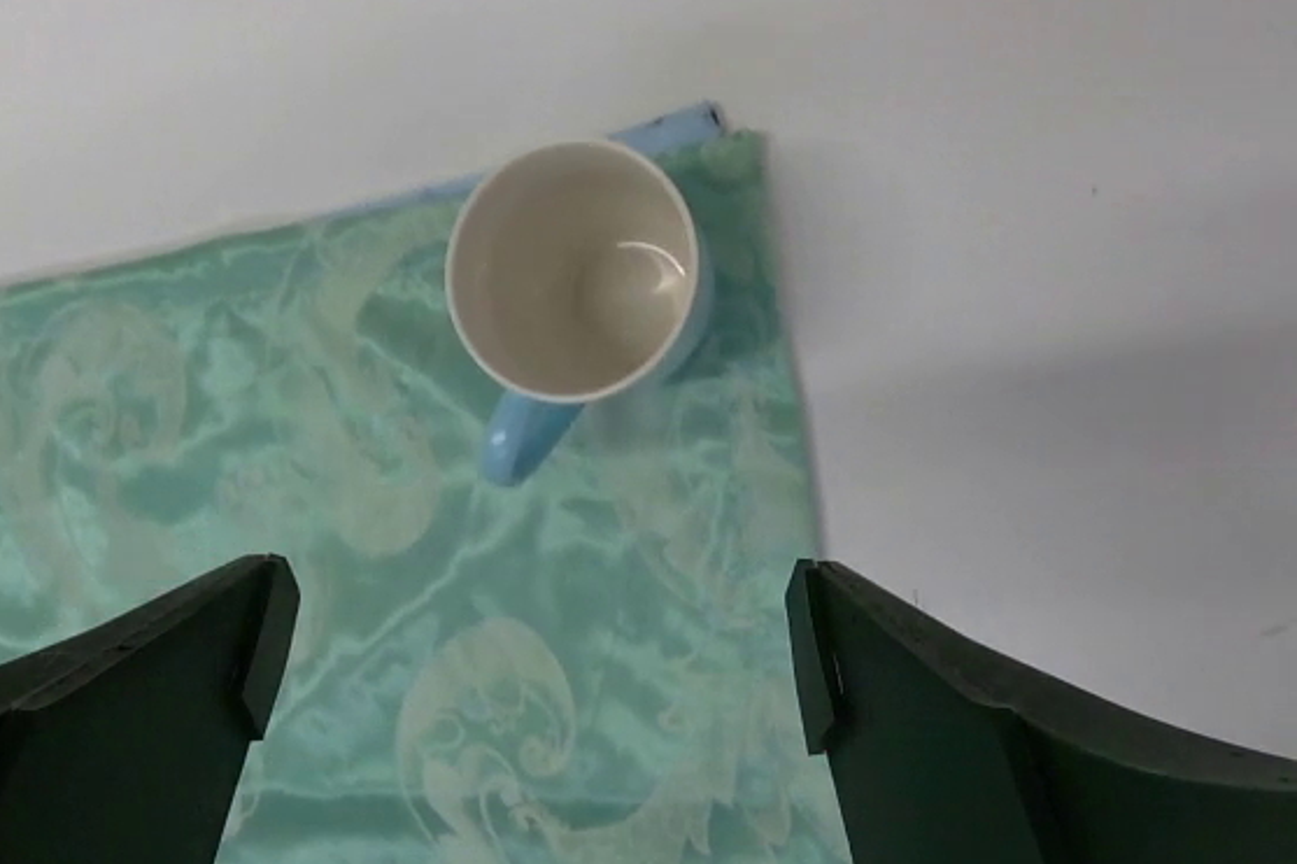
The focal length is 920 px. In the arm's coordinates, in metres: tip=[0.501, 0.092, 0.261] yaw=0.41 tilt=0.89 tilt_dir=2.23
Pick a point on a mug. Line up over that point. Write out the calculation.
Mug: pixel (576, 268)
Spot straight below the gripper: (728, 498)
Offset right in the picture ≈ -0.061 m
Offset up in the picture ≈ 0.094 m
Picture right, in the arm's axes = (cos(yaw), sin(yaw)) = (cos(0.41), sin(0.41)) = (0.917, 0.399)
Picture up, in the arm's axes = (-sin(yaw), cos(yaw)) = (-0.399, 0.917)
Move = offset right * picture right + offset up * picture up = -0.061 * (0.917, 0.399) + 0.094 * (-0.399, 0.917) = (-0.093, 0.062) m
New position = tip + move = (0.501, 0.092) + (-0.093, 0.062) = (0.408, 0.154) m
Length of the move = sqrt((-0.093)^2 + 0.062^2) = 0.112 m
Lined up before moving (within 0.02 m)? 0.112 >= 0.02, so no
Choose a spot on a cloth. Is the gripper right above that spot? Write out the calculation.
Cloth: pixel (508, 795)
Spot straight below the gripper: (728, 498)
Offset right in the picture ≈ -0.097 m
Offset up in the picture ≈ -0.135 m
Picture right, in the arm's axes = (cos(yaw), sin(yaw)) = (cos(0.41), sin(0.41)) = (0.917, 0.399)
Picture up, in the arm's axes = (-sin(yaw), cos(yaw)) = (-0.399, 0.917)
Move = offset right * picture right + offset up * picture up = -0.097 * (0.917, 0.399) + (-0.135) * (-0.399, 0.917) = (-0.035, -0.162) m
New position = tip + move = (0.501, 0.092) + (-0.035, -0.162) = (0.466, -0.070) m
Length of the move = sqrt((-0.035)^2 + (-0.162)^2) = 0.166 m
Lined up (within 0.02 m)? 0.166 >= 0.02, so no
